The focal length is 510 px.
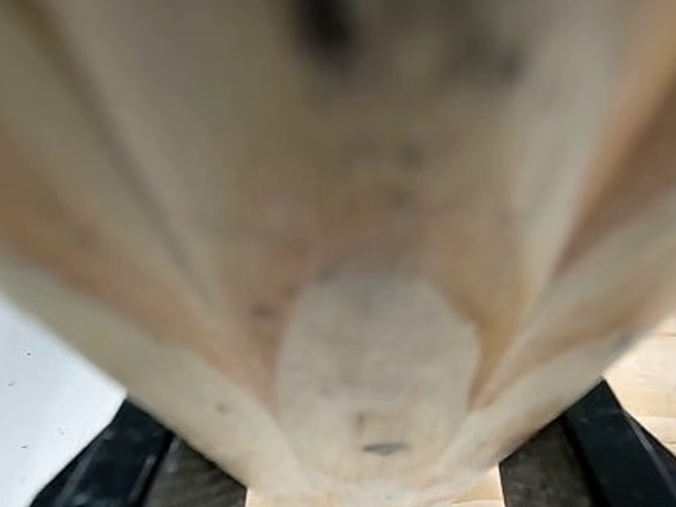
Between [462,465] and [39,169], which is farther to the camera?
[462,465]

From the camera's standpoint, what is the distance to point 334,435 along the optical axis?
0.06 metres

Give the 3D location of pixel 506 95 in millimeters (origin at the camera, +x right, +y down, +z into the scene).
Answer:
(12, -11, 38)

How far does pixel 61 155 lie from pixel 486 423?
5.3cm

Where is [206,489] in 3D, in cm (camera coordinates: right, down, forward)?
(-1.8, 3.1, 6.6)

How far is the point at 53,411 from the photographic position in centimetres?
24.3

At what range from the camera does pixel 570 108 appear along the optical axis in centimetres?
3.9

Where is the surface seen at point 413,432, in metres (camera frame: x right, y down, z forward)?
(0.009, 0.022, 0.060)

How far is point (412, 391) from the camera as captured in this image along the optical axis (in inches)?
2.17

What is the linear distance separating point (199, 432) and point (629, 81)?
0.06m

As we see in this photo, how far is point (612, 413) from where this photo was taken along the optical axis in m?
0.06

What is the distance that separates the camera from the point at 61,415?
0.24m

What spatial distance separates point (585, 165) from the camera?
42 mm

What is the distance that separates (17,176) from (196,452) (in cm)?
3.8

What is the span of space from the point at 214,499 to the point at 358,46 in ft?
0.20

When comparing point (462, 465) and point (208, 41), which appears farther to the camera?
point (462, 465)

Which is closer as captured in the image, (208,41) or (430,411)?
(208,41)

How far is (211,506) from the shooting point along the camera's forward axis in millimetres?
67

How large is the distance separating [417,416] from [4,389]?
0.27 m

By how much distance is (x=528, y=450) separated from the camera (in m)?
0.07
